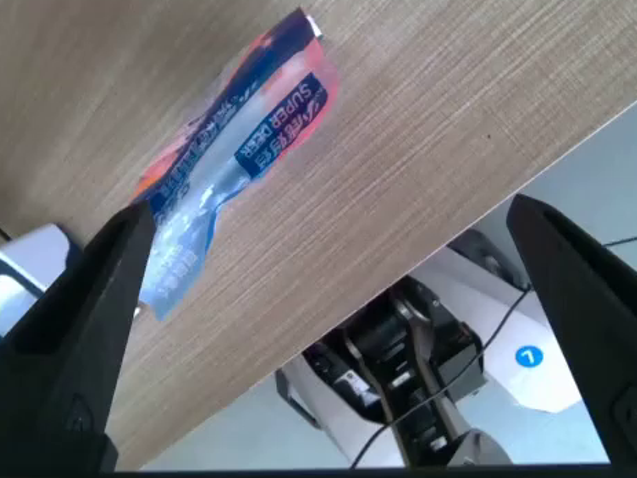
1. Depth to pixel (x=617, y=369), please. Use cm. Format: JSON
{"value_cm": 8.5}
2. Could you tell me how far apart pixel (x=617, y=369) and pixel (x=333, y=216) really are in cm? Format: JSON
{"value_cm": 25.2}
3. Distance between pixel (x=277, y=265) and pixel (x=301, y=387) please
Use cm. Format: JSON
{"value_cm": 74.4}
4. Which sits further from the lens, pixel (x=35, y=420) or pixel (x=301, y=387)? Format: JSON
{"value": "pixel (x=301, y=387)"}
